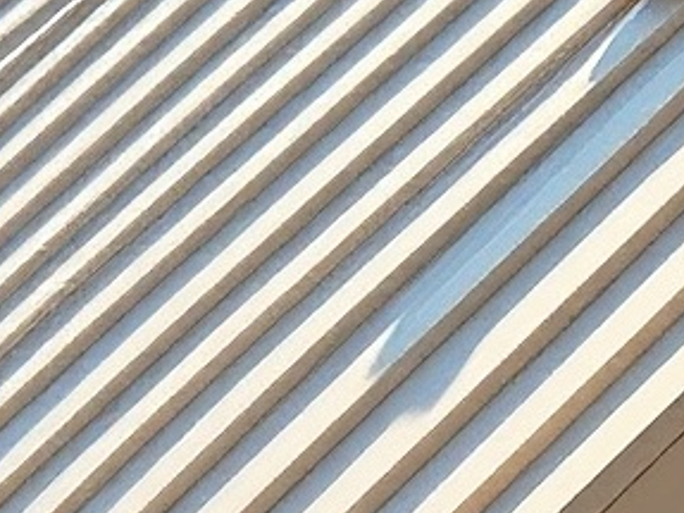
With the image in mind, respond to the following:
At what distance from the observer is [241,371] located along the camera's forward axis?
8.76 meters

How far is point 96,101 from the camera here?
10.8m

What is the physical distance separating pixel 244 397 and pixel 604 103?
1.18 m

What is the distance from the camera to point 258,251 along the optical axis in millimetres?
9216

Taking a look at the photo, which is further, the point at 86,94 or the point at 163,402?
the point at 86,94

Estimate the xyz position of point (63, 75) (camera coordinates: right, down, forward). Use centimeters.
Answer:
(-89, -58, 1111)

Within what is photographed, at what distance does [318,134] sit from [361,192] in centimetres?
50

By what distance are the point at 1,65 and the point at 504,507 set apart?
173 inches

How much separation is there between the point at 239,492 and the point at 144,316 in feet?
3.92

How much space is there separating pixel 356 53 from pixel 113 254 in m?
0.90

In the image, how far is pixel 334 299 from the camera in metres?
8.78

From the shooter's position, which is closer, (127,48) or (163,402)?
(163,402)

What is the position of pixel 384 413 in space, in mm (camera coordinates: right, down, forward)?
(99, 366, 8177)

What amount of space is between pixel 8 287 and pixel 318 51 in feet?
3.67

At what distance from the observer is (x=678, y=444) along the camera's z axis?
7524 mm

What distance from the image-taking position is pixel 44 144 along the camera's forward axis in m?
10.7

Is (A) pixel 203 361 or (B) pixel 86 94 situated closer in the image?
(A) pixel 203 361

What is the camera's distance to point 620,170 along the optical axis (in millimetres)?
8528

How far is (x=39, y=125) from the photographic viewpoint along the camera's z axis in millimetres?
10880

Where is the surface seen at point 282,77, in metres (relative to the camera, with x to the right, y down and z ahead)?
(-0.17, -0.51, 10.07)

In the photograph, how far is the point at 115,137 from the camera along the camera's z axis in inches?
412
